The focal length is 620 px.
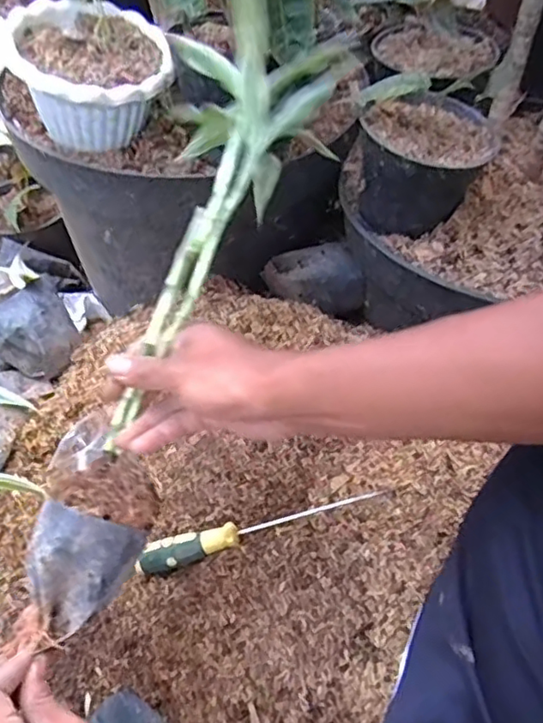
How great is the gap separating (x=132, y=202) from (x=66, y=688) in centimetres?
43.8

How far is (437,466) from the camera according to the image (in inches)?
21.40

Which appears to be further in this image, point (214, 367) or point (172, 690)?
point (172, 690)

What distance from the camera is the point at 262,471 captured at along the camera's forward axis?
575 millimetres

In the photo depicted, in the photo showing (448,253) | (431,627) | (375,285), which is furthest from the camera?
(375,285)

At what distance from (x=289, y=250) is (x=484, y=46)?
0.929ft

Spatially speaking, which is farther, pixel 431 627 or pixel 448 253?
pixel 448 253

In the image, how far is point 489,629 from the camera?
0.368 metres

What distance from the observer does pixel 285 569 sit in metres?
0.523

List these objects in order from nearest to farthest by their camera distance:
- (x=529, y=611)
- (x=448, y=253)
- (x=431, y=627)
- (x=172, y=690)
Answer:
1. (x=529, y=611)
2. (x=431, y=627)
3. (x=172, y=690)
4. (x=448, y=253)

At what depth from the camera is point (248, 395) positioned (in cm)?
38.1

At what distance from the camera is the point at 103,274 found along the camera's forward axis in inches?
29.37

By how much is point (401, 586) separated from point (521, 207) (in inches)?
14.52

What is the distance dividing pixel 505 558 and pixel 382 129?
38.0cm

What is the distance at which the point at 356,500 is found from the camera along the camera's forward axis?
1.774 feet

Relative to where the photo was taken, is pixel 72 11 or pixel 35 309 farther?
pixel 35 309

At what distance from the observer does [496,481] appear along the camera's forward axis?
0.410 meters

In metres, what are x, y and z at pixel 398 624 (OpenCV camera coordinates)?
(0.106, 0.219, 0.499)

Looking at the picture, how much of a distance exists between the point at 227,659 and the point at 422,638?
0.578 feet

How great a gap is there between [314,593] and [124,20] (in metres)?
0.556

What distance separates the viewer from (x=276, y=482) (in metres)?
0.570

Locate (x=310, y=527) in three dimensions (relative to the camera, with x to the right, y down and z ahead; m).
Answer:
(0.035, 0.148, 0.544)

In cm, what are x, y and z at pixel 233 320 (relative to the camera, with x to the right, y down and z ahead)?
(-3.9, -4.2, 65.9)
